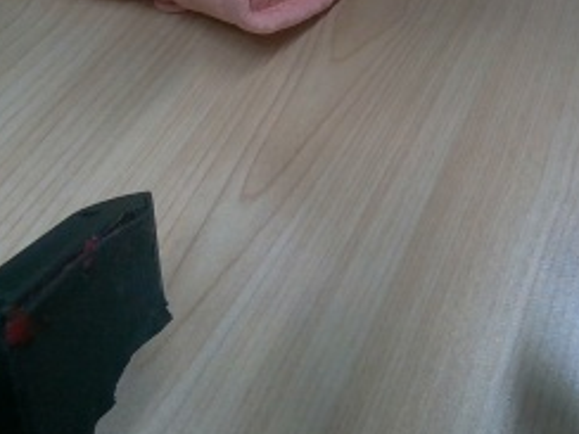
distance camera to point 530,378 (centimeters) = 10.9
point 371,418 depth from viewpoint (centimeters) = 11.1
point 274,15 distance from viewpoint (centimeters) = 16.6
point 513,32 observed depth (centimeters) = 16.4
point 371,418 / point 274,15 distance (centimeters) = 12.4
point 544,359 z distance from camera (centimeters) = 11.0
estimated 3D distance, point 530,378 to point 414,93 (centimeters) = 8.9
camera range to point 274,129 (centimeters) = 15.8
